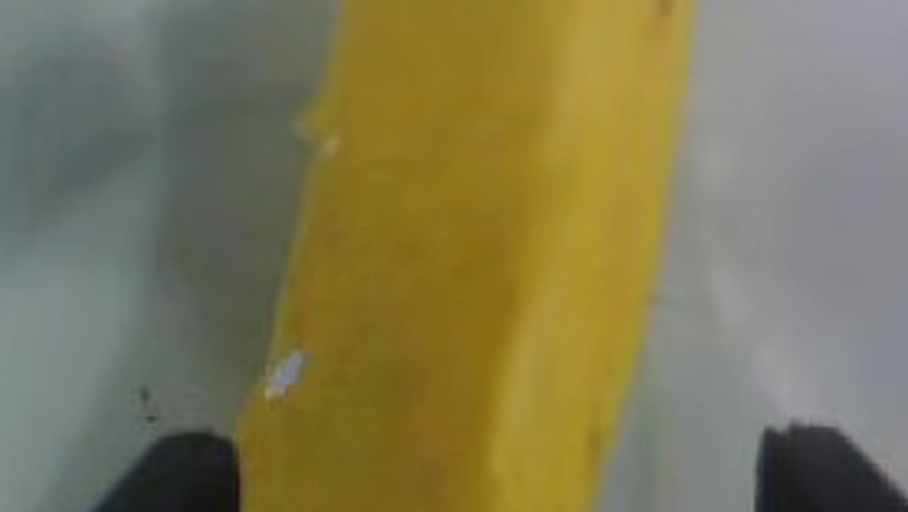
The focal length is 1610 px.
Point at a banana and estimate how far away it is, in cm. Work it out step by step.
Position in the image: (460, 320)
Edge pixels: (298, 233), (644, 310)
Apparent size = sqrt((644 - 298)**2 + (310 - 233)**2) = 354 px
Actual size ~ 3.7 cm
Depth = focal length * actual size / apparent size = 1610 * 3.7 / 354 = 16.8 cm
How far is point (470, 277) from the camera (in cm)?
15.6
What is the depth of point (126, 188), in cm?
19.0
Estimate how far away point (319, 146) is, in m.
0.176
